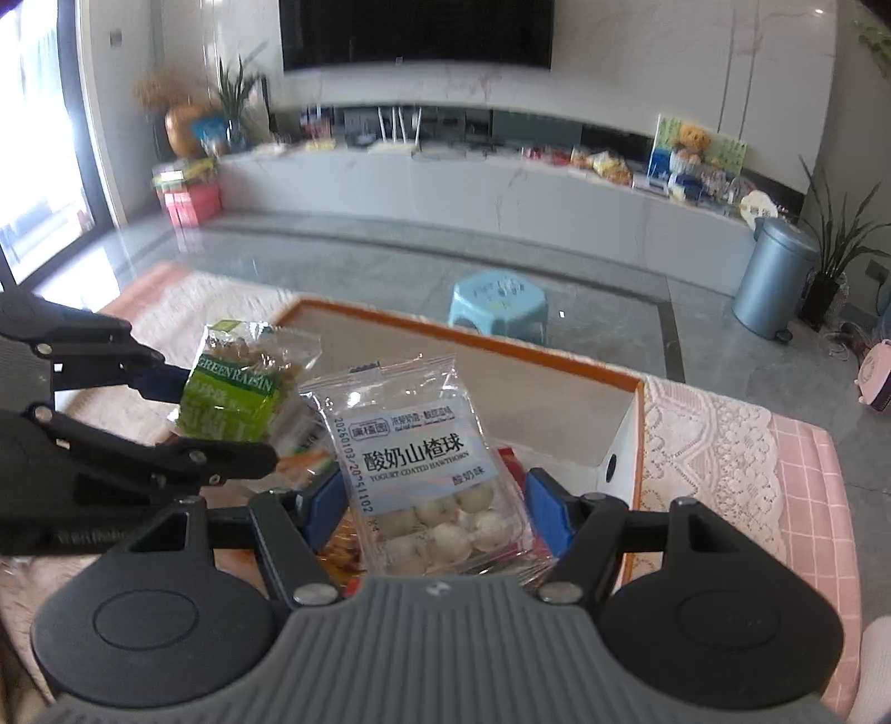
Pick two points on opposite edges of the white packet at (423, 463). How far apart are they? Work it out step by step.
Real span ≈ 4.9 cm
Endpoints: (348, 492), (485, 441)
Span in the image = sqrt((485 - 348)^2 + (492 - 441)^2) = 146 px
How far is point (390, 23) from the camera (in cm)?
120.9
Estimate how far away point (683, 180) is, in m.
1.231
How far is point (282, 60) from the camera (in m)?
1.416
